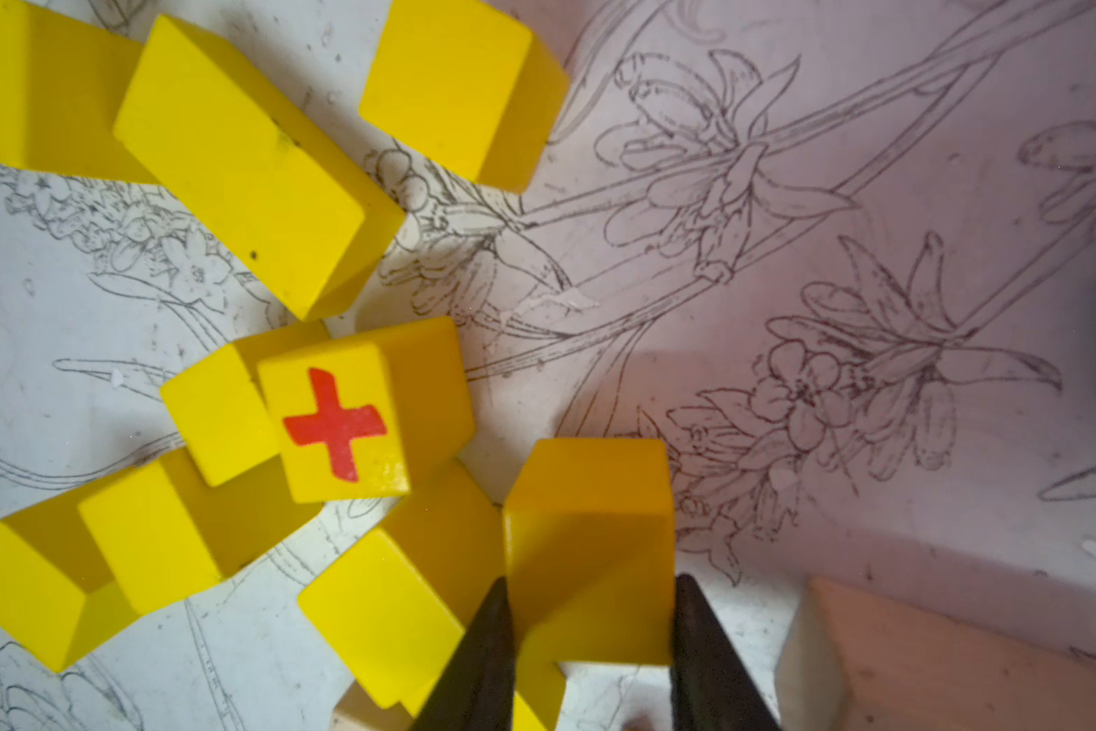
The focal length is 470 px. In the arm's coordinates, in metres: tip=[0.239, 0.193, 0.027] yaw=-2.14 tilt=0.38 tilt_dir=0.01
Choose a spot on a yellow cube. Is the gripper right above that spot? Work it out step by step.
Yellow cube: at (586, 508)
Where the gripper would land: (594, 606)
Error right in the image: about 0.000 m
Error up in the image: about 0.024 m
Image right, in the arm's axes = (cos(yaw), sin(yaw)) = (cos(-2.14), sin(-2.14)) = (-0.539, -0.842)
Image up, in the arm's axes = (-sin(yaw), cos(yaw)) = (0.842, -0.539)
Move = error right * image right + error up * image up = 0.000 * (-0.539, -0.842) + 0.024 * (0.842, -0.539) = (0.020, -0.013) m
Goal = tip + move = (0.239, 0.193) + (0.020, -0.013) = (0.259, 0.180) m
Distance to move = sqrt(0.020^2 + (-0.013)^2) = 0.024 m
Lined up (within 0.02 m)? 0.024 >= 0.02, so no
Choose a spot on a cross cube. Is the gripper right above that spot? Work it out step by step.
Cross cube: at (338, 427)
Where the gripper would land: (594, 606)
Error right in the image: about -0.049 m
Error up in the image: about 0.034 m
Image right, in the arm's axes = (cos(yaw), sin(yaw)) = (cos(-2.14), sin(-2.14)) = (-0.539, -0.842)
Image up, in the arm's axes = (-sin(yaw), cos(yaw)) = (0.842, -0.539)
Move = error right * image right + error up * image up = -0.049 * (-0.539, -0.842) + 0.034 * (0.842, -0.539) = (0.055, 0.023) m
Goal = tip + move = (0.239, 0.193) + (0.055, 0.023) = (0.294, 0.216) m
Distance to move = sqrt(0.055^2 + 0.023^2) = 0.060 m
Lined up (within 0.02 m)? 0.060 >= 0.02, so no
